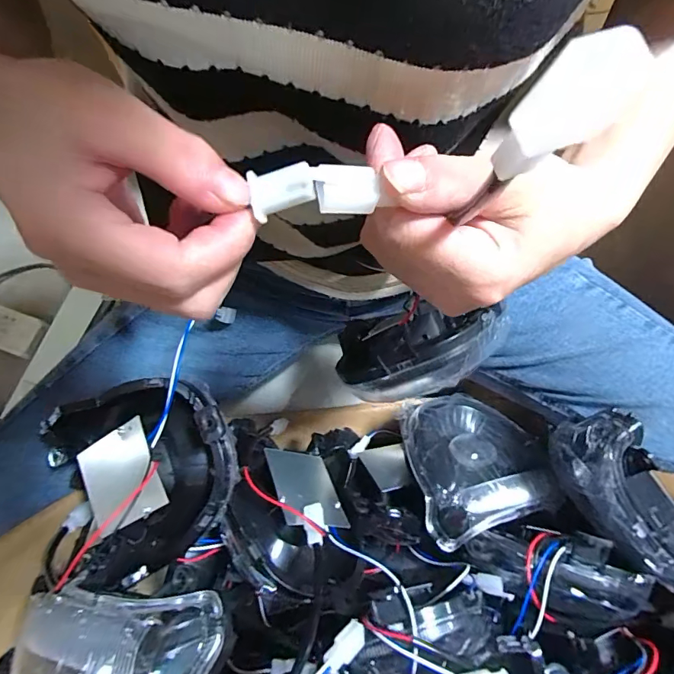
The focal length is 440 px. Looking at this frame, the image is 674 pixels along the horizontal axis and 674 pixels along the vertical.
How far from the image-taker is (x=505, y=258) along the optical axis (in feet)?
0.49

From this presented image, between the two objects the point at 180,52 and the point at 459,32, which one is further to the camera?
the point at 180,52

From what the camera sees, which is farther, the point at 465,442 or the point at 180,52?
the point at 465,442

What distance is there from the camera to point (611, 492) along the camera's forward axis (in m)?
0.30

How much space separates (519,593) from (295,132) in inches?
13.93

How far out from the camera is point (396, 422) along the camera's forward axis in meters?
0.48

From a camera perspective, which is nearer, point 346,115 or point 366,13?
point 366,13

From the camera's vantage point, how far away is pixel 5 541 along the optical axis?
0.32 m

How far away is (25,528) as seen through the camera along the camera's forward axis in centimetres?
33.2

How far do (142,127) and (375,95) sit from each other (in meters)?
0.09

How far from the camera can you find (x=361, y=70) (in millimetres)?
161

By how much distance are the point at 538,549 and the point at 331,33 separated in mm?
334

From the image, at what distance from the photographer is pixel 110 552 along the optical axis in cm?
28.1

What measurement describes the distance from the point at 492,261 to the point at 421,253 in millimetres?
24

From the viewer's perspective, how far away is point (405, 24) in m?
0.14

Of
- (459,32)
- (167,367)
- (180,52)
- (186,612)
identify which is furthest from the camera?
(167,367)

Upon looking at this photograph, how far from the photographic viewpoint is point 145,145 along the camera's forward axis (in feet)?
0.43

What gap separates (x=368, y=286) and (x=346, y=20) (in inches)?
8.16

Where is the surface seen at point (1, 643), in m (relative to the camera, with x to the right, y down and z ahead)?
(-0.241, 0.221, 0.316)

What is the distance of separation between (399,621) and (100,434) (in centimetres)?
25.2

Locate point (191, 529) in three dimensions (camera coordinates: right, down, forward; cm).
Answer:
(-9.6, 12.7, 29.1)

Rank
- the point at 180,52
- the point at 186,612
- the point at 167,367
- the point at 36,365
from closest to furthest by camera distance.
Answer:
the point at 180,52 → the point at 186,612 → the point at 167,367 → the point at 36,365

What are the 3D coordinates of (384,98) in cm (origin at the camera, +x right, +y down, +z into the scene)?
(1.8, -9.2, 17.0)
